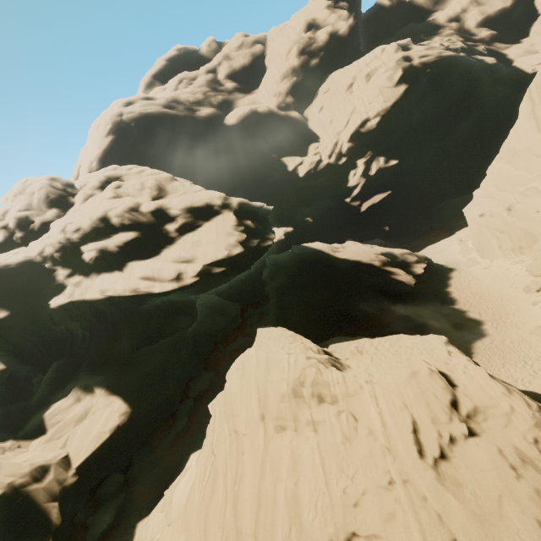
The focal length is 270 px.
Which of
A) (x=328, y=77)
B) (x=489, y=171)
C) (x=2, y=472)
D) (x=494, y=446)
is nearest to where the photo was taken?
(x=494, y=446)

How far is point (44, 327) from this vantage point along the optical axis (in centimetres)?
2611

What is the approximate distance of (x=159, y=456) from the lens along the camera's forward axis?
69.9 feet

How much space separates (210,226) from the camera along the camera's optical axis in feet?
83.4

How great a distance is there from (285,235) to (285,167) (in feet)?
63.3

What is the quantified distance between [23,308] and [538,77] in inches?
2155

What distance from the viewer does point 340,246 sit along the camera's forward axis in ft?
124

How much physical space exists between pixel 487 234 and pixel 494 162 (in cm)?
985

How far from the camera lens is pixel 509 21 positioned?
6825 cm

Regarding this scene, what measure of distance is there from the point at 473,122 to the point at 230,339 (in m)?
66.8

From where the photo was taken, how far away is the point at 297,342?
17000mm

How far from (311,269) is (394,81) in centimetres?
4704

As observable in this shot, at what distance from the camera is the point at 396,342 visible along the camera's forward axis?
17.8 m

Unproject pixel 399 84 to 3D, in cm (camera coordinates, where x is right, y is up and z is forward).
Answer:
(2560, 3702, 5372)

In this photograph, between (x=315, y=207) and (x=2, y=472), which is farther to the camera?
(x=315, y=207)

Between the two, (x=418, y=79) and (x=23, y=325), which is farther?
(x=418, y=79)

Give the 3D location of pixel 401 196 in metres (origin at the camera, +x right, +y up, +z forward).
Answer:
(28.98, 16.41, 60.03)

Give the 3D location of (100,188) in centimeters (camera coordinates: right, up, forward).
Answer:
(-1993, 955, 3166)

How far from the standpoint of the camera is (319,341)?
3003 cm

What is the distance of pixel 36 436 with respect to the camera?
1922 centimetres

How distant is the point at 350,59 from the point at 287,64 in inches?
667

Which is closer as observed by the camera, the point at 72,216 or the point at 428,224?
the point at 72,216

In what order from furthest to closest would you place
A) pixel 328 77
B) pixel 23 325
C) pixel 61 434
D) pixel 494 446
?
pixel 328 77
pixel 23 325
pixel 61 434
pixel 494 446
